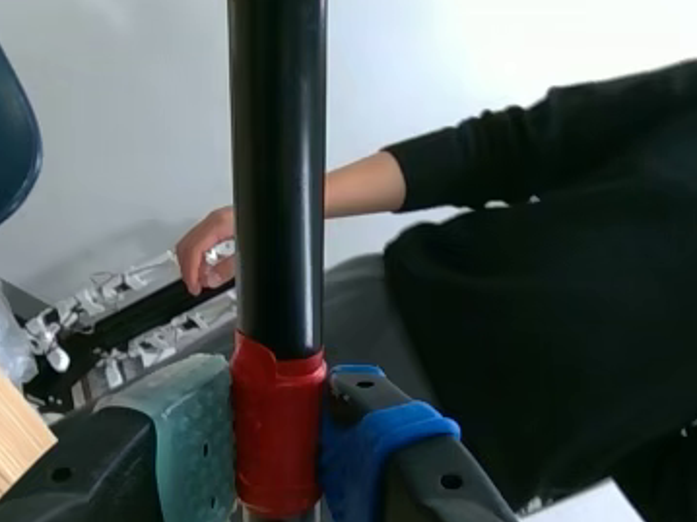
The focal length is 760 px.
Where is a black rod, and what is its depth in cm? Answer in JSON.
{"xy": [276, 144], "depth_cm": 10.2}
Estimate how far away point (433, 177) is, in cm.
89.5
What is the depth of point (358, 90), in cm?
167.7
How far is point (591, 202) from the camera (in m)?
0.789
